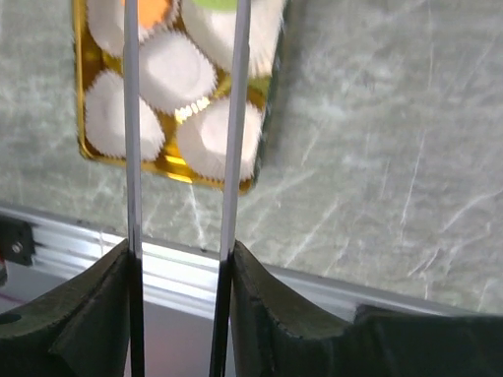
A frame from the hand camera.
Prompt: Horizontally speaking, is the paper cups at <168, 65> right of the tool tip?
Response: no

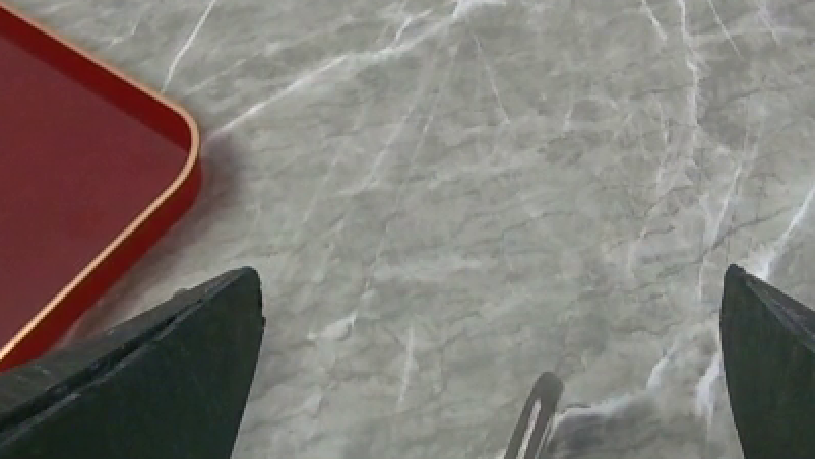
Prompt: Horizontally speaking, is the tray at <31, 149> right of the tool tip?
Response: no

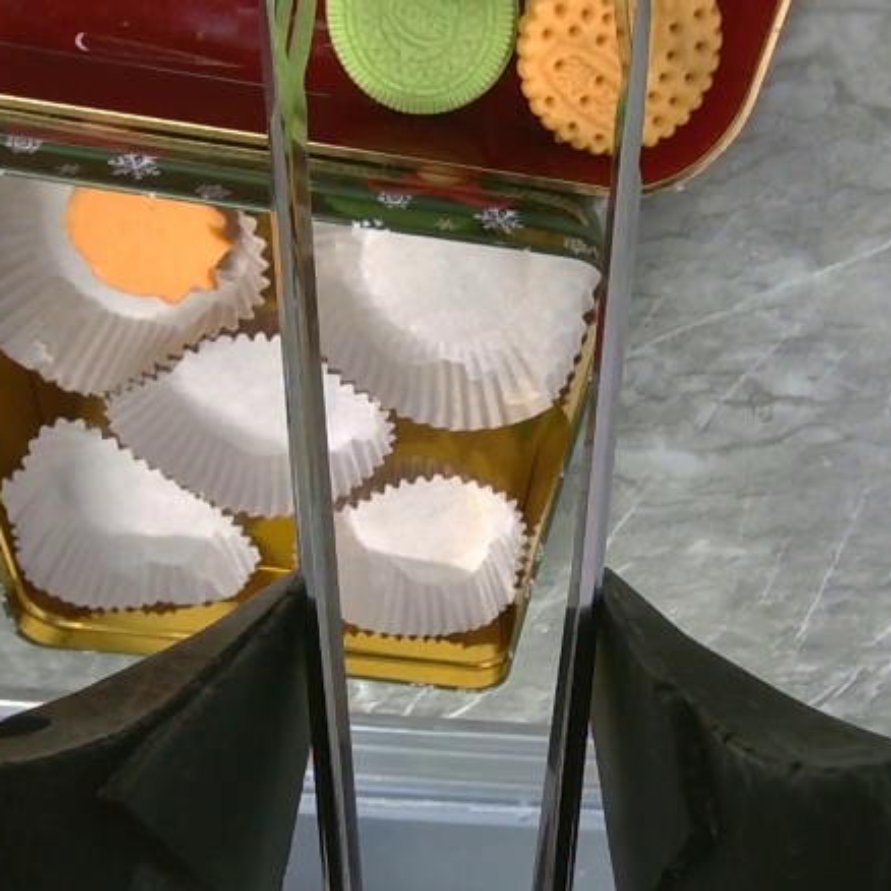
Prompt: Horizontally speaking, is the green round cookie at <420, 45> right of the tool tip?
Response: no

